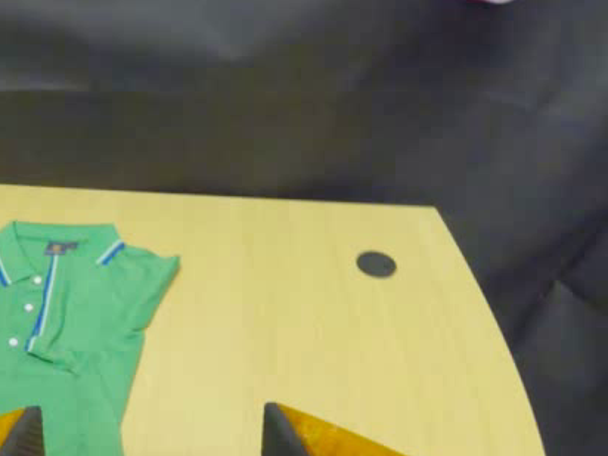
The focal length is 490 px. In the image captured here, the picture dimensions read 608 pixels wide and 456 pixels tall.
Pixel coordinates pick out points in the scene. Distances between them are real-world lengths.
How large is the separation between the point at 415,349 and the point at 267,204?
0.333 metres

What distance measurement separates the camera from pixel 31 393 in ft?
1.165

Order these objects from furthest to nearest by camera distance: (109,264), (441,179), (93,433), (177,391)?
(441,179) → (109,264) → (177,391) → (93,433)

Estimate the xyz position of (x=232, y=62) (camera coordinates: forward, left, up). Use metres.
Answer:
(0.565, 0.081, 0.238)

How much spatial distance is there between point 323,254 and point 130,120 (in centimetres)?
33.2

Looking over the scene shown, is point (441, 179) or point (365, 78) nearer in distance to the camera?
point (365, 78)

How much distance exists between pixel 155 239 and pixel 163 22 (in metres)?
0.319

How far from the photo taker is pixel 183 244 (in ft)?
1.946

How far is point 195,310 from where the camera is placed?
499 millimetres

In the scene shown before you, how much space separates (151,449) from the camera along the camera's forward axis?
347mm

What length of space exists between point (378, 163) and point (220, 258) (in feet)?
0.947

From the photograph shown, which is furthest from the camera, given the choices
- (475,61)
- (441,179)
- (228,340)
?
(441,179)

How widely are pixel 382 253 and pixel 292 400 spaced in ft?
0.949

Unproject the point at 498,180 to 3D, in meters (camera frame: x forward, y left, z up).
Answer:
(0.737, -0.329, 0.081)

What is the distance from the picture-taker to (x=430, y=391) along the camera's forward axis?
0.453 m

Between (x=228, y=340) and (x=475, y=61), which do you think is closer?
(x=228, y=340)

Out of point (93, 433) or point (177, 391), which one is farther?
point (177, 391)

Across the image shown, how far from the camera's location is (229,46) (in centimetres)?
55.0

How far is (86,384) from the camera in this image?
1.245 ft

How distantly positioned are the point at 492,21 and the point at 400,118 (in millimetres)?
214

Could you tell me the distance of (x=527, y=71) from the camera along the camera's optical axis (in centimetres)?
61.6

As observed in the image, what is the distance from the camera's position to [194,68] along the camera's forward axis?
0.561m

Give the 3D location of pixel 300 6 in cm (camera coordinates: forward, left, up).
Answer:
(52.8, -1.5, 30.4)
